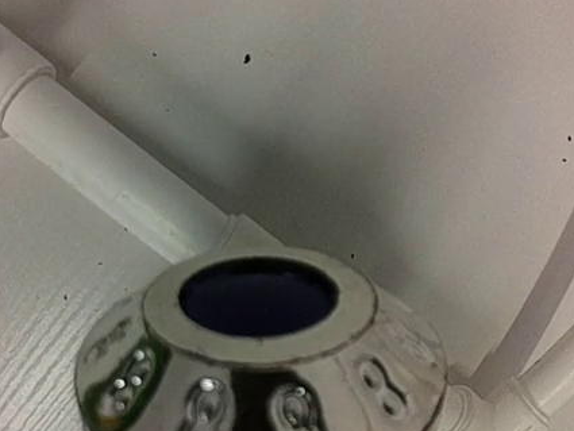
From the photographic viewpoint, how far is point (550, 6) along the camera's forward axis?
0.248 m

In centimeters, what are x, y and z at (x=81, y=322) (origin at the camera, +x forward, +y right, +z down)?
(16.4, -7.9, 4.1)

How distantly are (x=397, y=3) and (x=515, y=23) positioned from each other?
8.2cm

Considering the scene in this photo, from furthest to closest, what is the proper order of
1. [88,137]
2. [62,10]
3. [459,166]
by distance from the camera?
[459,166]
[62,10]
[88,137]

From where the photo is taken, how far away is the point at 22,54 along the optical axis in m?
0.138

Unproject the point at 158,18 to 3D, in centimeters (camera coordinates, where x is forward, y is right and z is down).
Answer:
(17.8, -5.3, -8.3)

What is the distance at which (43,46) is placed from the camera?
0.164 m

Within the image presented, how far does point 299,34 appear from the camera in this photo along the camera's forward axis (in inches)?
7.70

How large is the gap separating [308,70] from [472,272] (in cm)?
12.3

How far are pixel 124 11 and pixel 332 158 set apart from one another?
0.108 metres

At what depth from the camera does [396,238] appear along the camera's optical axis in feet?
0.667

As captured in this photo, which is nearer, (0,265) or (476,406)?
(0,265)

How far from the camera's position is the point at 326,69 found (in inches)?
7.81

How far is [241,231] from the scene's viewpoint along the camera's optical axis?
0.157m

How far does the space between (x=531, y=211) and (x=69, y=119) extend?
22.5 centimetres

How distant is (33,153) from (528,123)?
0.792ft

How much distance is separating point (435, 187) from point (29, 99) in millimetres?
175

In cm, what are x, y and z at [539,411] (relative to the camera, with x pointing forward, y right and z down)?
(17.6, 11.5, 8.7)

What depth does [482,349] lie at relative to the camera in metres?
0.216

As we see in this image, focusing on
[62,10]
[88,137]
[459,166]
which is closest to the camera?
[88,137]

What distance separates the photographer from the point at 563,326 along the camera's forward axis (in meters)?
0.235

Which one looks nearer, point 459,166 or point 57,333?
point 57,333
